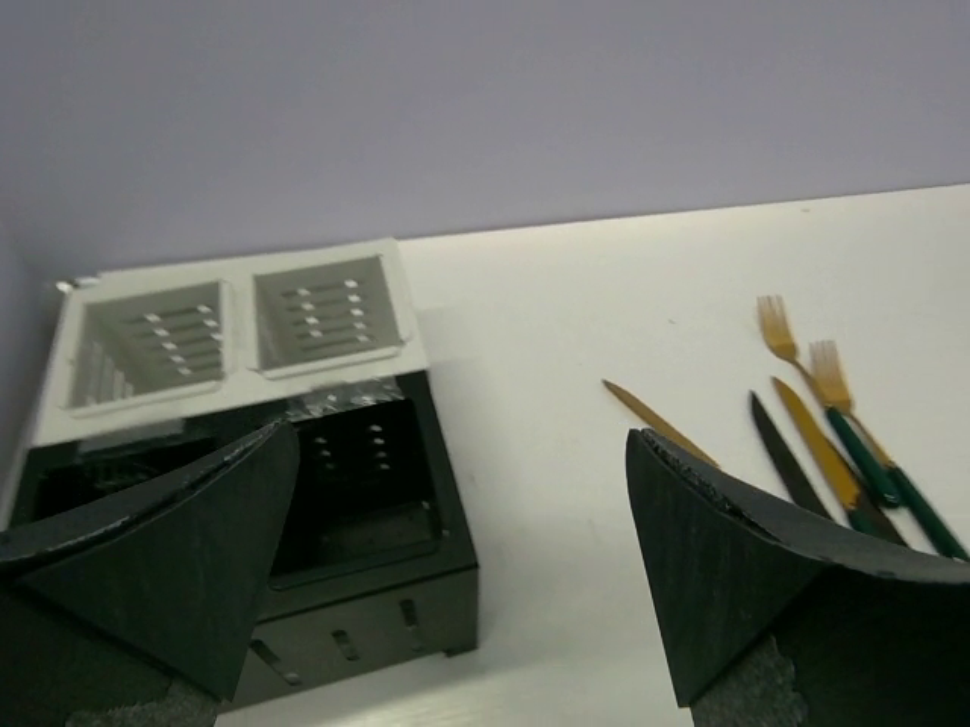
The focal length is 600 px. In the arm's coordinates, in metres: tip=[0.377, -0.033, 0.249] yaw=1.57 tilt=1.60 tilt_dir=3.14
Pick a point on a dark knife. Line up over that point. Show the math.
Dark knife: at (790, 470)
Spot straight below the gripper: (466, 681)
Offset right in the picture ≈ 0.223 m
Offset up in the picture ≈ 0.134 m
Picture right, in the arm's axes = (cos(yaw), sin(yaw)) = (cos(1.57), sin(1.57)) = (0.001, 1.000)
Picture up, in the arm's axes = (-sin(yaw), cos(yaw)) = (-1.000, 0.001)
Move = offset right × picture right + offset up × picture up = 0.223 × (0.001, 1.000) + 0.134 × (-1.000, 0.001) = (-0.134, 0.223) m
New position = tip + move = (0.377, -0.033) + (-0.134, 0.223) = (0.243, 0.190) m
Length of the move = √((-0.134)² + 0.223²) = 0.260 m
Lined up to begin with (within 0.02 m)? 0.260 ≥ 0.02, so no
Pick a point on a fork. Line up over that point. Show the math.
Fork: at (776, 332)
Spot straight below the gripper: (466, 681)
Offset right in the picture ≈ 0.254 m
Offset up in the picture ≈ 0.266 m
Picture right, in the arm's axes = (cos(yaw), sin(yaw)) = (cos(1.57), sin(1.57)) = (0.001, 1.000)
Picture up, in the arm's axes = (-sin(yaw), cos(yaw)) = (-1.000, 0.001)
Move = offset right × picture right + offset up × picture up = 0.254 × (0.001, 1.000) + 0.266 × (-1.000, 0.001) = (-0.266, 0.254) m
New position = tip + move = (0.377, -0.033) + (-0.266, 0.254) = (0.111, 0.221) m
Length of the move = √((-0.266)² + 0.254²) = 0.368 m
Lined up to begin with (within 0.02 m)? 0.368 ≥ 0.02, so no
